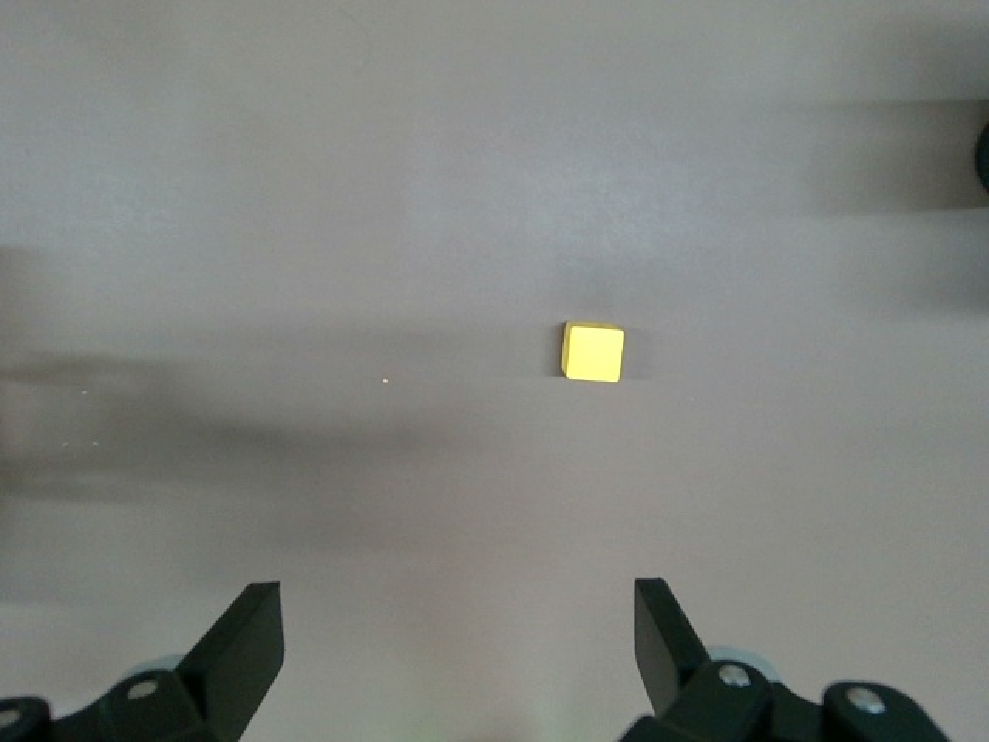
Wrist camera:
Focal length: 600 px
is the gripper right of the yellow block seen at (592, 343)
No.

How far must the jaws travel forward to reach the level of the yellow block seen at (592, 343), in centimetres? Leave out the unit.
40.1

